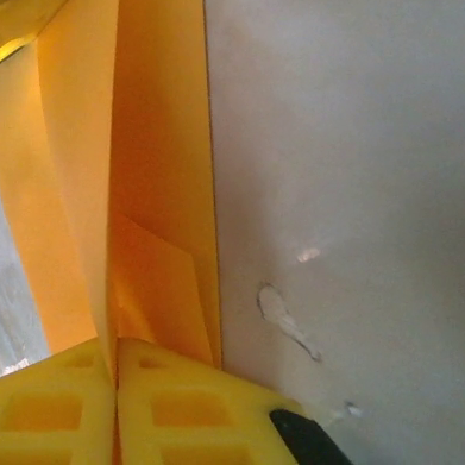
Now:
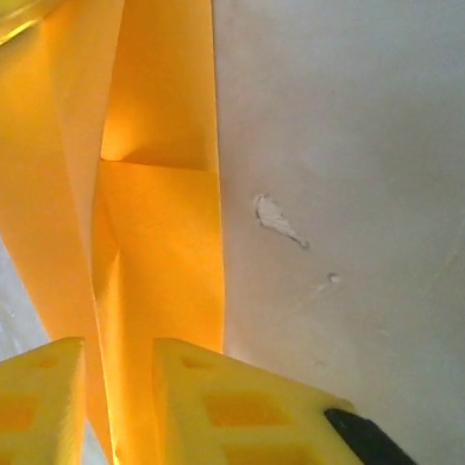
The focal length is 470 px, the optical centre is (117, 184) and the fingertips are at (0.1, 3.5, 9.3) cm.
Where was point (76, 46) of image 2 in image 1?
[68, 71]
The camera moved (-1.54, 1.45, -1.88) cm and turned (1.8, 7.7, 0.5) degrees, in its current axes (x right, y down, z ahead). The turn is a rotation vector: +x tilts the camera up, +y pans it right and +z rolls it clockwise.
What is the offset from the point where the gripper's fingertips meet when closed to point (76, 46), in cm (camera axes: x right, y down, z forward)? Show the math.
In image 1: (68, 71)
Lens distortion: small
Without the rotation = (68, 71) rotated by (-1.8, -7.7, -0.5) degrees = (2, 85)
Shift in x = 2 - 76 = -74 px
Pixels from centre = 2 - 117 = -115 px
Depth = (focal length × move right - pixels from centre × move ahead) / shift = (470 × (-1.54) - (-115) × (-1.88)) / (-74) = (-723.8 - 216.2) / (-74) = -940 / (-74) = 12.7 cm
Right of the camera = (x - centre x) × depth / focal length = (76 - 117) × 12.7 / 470 = -1.1 cm
Down from the camera = (y - centre y) × depth / focal length = (46 - 184) × 12.7 / 470 = -3.7 cm
From the fingertips = (right, down, depth) - fingertips = (-1.1, -3.7, 12.7) - (0.1, 3.5, 9.3) = (-1.2, -7.2, 3.4) cm
Between the fingers? no
